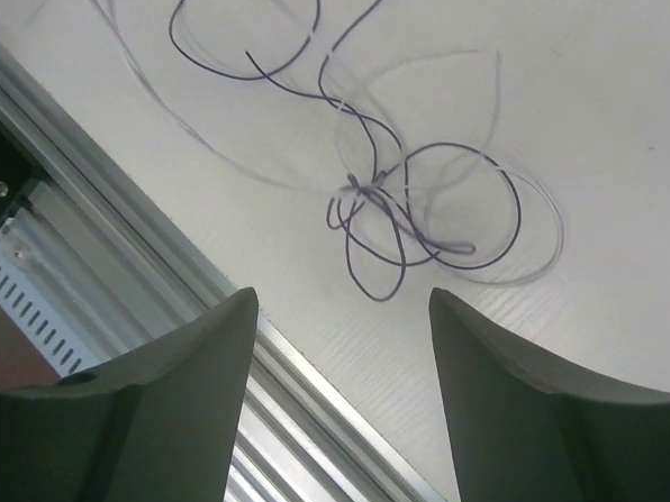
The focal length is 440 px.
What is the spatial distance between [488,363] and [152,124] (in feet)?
1.119

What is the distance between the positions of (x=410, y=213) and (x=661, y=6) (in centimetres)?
20.7

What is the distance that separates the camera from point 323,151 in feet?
1.066

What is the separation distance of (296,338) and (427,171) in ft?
0.512

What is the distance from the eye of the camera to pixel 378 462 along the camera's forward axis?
324mm

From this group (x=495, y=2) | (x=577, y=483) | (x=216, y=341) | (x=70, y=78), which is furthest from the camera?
(x=70, y=78)

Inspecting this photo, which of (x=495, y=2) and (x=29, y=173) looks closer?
(x=495, y=2)

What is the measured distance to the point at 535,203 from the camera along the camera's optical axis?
0.970 ft

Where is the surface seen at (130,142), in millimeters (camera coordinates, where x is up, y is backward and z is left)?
(89, -359, 164)

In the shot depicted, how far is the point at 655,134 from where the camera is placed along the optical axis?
0.280 m

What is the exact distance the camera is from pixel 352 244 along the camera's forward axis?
1.054 ft

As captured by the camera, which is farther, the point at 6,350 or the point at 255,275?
the point at 6,350

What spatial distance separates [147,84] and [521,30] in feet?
0.930

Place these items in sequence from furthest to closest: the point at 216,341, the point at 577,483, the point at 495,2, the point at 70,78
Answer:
1. the point at 70,78
2. the point at 495,2
3. the point at 216,341
4. the point at 577,483

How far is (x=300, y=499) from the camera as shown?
0.336 metres

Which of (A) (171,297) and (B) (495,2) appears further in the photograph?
(A) (171,297)

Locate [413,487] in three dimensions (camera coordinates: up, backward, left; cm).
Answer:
(-17.3, -31.9, -5.8)

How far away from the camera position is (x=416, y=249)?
1.024 ft

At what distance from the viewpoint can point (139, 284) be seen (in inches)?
14.17

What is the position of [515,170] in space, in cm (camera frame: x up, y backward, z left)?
(5.6, -29.8, -12.5)

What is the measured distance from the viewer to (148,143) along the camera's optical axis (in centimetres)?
35.6

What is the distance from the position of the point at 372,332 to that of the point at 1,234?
331 millimetres

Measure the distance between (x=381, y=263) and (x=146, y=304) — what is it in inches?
7.61
